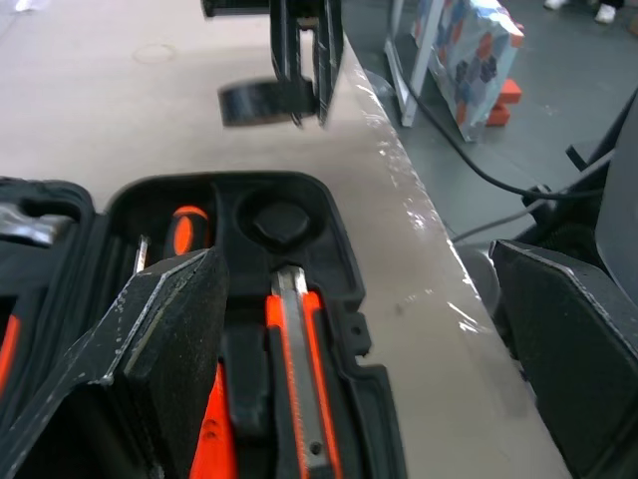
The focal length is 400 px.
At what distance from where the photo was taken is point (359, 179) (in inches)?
11.58

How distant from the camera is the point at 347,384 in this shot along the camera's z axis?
179mm

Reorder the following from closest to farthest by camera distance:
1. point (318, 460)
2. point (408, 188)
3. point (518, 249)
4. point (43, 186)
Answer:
point (518, 249), point (318, 460), point (43, 186), point (408, 188)

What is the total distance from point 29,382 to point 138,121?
22.1cm

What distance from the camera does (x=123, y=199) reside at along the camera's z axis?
9.12 inches

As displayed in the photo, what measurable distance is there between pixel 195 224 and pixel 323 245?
0.08 meters

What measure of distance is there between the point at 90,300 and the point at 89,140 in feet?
0.54

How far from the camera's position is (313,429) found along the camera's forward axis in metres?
0.16

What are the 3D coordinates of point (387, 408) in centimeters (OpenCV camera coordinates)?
(2.9, 7.2, 16.8)

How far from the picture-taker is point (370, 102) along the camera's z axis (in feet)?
1.19

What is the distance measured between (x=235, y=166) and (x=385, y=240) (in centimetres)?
12.3

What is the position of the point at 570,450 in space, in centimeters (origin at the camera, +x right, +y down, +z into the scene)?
(4.4, 3.7, 6.9)

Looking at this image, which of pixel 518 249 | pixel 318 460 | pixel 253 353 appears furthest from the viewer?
pixel 253 353

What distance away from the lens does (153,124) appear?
319 mm

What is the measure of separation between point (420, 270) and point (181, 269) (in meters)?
0.19

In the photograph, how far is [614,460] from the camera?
61 millimetres

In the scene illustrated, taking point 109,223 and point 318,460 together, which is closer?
point 318,460

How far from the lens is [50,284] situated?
0.20 m

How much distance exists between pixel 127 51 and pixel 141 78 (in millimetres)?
55

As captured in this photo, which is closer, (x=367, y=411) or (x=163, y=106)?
(x=367, y=411)

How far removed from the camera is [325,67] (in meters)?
0.21

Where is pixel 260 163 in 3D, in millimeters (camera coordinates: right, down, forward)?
(-44, -58, 296)

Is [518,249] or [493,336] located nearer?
[518,249]
